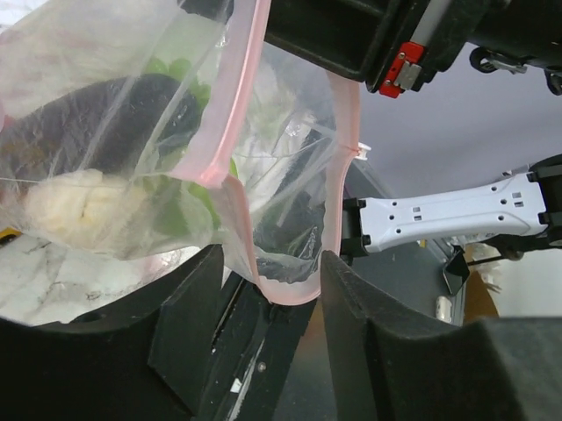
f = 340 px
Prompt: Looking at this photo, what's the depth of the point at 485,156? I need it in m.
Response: approximately 0.644 metres

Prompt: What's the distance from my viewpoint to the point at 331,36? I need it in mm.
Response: approximately 130 millimetres

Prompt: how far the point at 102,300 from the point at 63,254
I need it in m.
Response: approximately 0.061 metres

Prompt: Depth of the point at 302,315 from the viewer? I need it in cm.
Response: approximately 52.7 centimetres

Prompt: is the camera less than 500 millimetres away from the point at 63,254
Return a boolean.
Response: true

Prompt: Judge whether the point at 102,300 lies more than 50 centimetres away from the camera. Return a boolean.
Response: false

